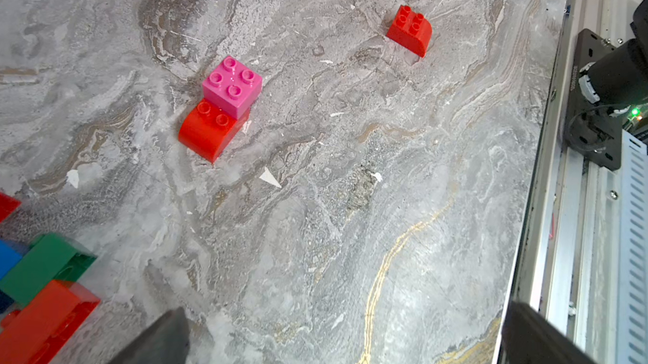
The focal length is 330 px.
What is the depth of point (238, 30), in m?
0.307
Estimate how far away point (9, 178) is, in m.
0.214
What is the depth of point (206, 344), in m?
0.208
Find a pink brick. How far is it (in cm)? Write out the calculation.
Location: (233, 86)
Opposite edges: (218, 107), (246, 67)
Size in the image = √((246 − 218)² + (107 − 67)²) = 49 px
Actual size ≈ 3.4 cm
Distance = focal length × actual size ÷ size in the image = 330 × 3.4 ÷ 49 = 22.9 cm
